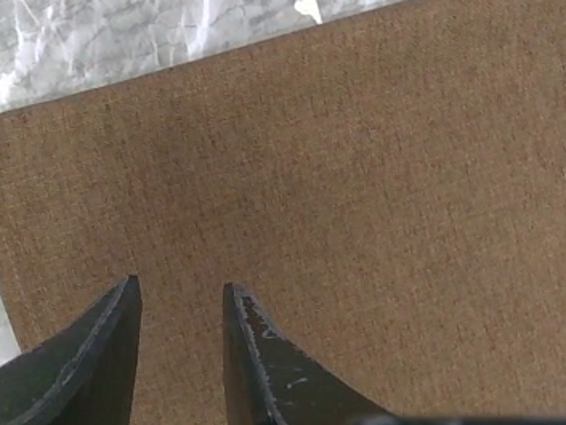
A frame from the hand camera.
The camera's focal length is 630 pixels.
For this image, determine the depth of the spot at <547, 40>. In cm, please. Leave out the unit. 30.6
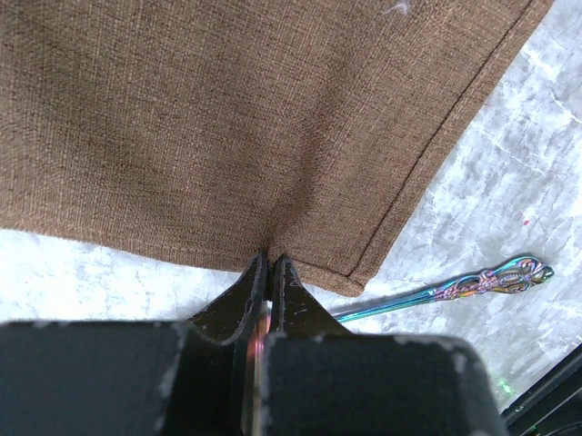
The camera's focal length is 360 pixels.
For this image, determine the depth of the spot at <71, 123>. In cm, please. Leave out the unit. 11.4
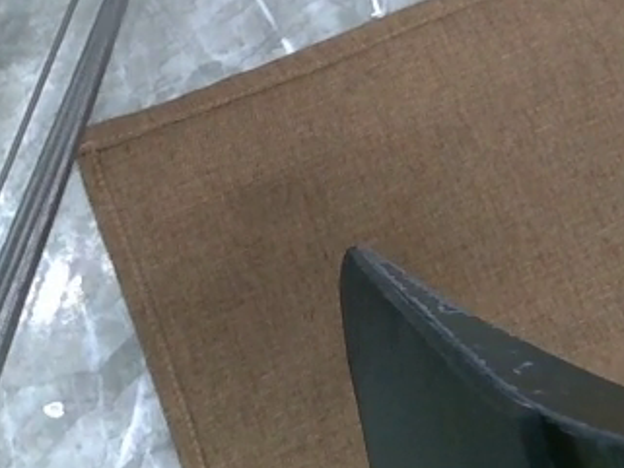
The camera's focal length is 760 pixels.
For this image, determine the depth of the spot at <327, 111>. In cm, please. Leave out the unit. 31.2
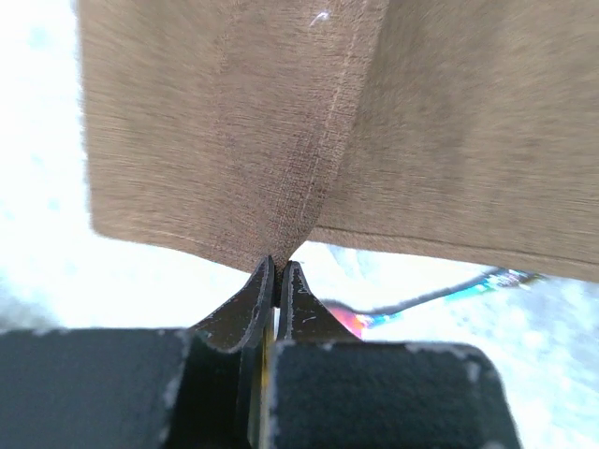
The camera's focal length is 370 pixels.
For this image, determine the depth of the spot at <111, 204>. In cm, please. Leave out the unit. 21.4
